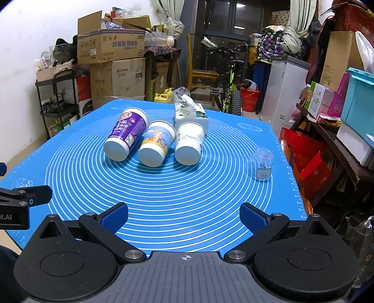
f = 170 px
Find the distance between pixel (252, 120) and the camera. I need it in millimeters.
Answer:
Around 629 millimeters.
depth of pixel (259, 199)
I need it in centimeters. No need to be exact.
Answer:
30 centimeters, roughly.
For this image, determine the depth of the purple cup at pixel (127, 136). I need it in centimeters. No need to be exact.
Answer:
I'd estimate 35 centimeters.
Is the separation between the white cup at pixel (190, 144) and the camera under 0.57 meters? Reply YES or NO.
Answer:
YES
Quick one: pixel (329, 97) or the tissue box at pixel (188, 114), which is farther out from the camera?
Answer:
I'd go with pixel (329, 97).
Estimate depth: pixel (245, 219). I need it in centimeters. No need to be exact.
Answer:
Somewhere near 12 centimeters.
